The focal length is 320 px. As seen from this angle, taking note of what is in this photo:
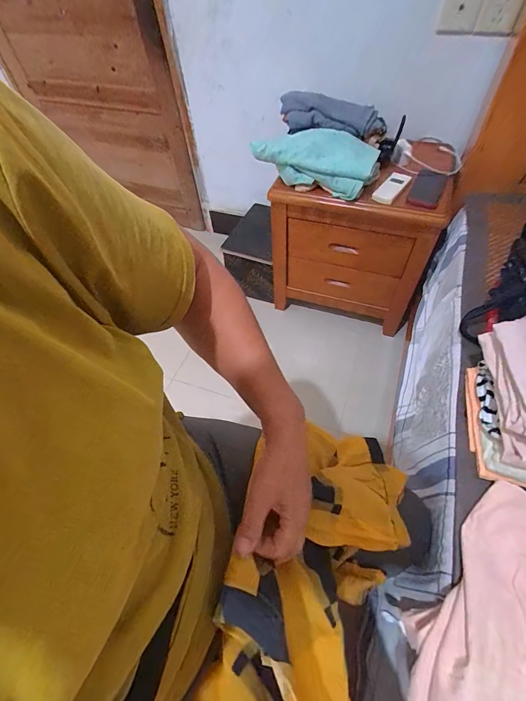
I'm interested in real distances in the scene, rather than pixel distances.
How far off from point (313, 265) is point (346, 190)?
0.936 ft

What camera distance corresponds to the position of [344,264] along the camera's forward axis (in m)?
1.036

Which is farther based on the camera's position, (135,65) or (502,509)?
(135,65)

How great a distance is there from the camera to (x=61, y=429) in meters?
0.158

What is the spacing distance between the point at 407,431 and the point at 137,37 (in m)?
1.546

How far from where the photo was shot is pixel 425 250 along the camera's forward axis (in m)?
0.900

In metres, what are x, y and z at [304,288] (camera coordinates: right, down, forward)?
(0.154, -0.229, 1.189)

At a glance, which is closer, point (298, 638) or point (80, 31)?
point (298, 638)

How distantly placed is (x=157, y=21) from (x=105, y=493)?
4.944 ft

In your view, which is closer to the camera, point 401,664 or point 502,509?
point 502,509

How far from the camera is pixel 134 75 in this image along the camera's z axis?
4.119ft

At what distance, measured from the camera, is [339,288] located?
1129 millimetres

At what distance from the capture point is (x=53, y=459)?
0.154 m

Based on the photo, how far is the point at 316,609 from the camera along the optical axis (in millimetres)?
331

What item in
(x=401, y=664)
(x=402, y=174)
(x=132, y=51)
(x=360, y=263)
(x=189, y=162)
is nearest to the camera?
(x=401, y=664)

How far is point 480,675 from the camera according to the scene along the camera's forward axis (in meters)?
0.312

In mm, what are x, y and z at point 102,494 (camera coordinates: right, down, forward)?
(-84, 76, 170)

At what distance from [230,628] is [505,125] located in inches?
44.90

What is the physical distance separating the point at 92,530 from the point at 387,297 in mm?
1085

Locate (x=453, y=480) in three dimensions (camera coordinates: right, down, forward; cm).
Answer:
(28.7, 19.6, 48.7)

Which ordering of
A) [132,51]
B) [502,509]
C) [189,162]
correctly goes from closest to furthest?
[502,509] → [132,51] → [189,162]

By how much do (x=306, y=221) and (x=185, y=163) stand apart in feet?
2.785

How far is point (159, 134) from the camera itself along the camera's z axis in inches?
55.65
